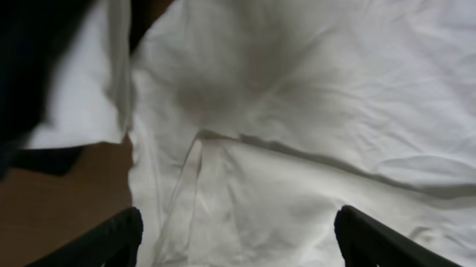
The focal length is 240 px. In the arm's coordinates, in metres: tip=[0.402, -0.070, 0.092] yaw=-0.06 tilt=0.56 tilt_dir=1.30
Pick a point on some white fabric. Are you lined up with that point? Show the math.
White fabric: pixel (331, 80)
Spot straight below the gripper: (222, 186)
Gap right in the picture ≈ 0.093 m
Gap up in the picture ≈ 0.091 m
Picture right, in the arm's axes = (cos(yaw), sin(yaw)) = (cos(-0.06), sin(-0.06)) = (0.998, -0.060)
Picture up, in the arm's axes = (-sin(yaw), cos(yaw)) = (0.060, 0.998)
Move = gap right * picture right + gap up * picture up = 0.093 * (0.998, -0.060) + 0.091 * (0.060, 0.998) = (0.098, 0.085) m
New position = tip + move = (0.402, -0.070) + (0.098, 0.085) = (0.500, 0.015) m
Length of the move = sqrt(0.098^2 + 0.085^2) = 0.130 m
Lined up (within 0.02 m)? 0.130 >= 0.02, so no
